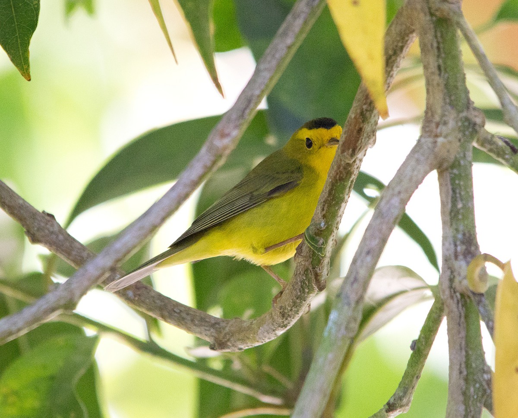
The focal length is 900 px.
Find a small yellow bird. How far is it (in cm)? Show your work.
Location: (258, 208)
Edge pixels: (113, 291), (341, 130)
Size in the image = sqrt((341 - 113)**2 + (291 - 130)**2) = 279 px
Physical size ~ 11.0 cm
Distance from the camera = focal length * physical size / size in the image = 900 * 11.0 / 279 = 35.5 cm
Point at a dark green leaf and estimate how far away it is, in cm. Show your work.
Location: (163, 158)
Edge pixels: (72, 211), (264, 121)
Size in the image = sqrt((264 - 72)**2 + (211 - 121)**2) = 212 px
Physical size ~ 7.8 cm
Distance from the camera = focal length * physical size / size in the image = 900 * 7.8 / 212 = 33.1 cm
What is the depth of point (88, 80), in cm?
46.0
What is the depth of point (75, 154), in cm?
44.9
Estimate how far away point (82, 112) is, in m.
0.453
